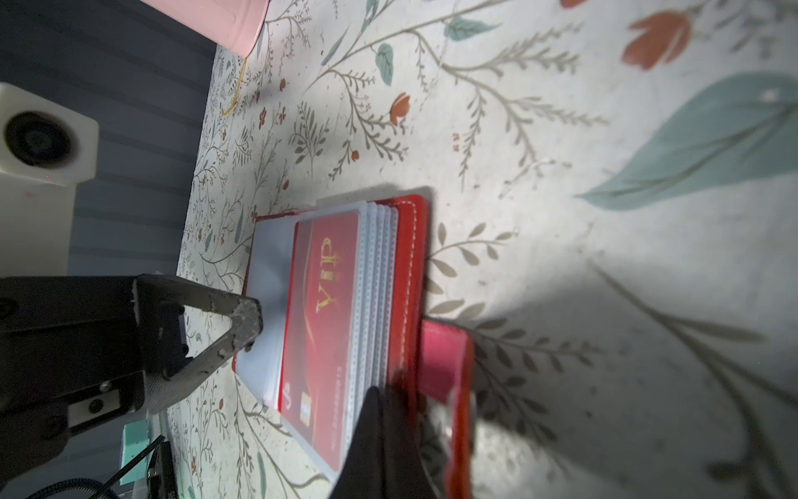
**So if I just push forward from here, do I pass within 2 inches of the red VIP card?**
Yes.

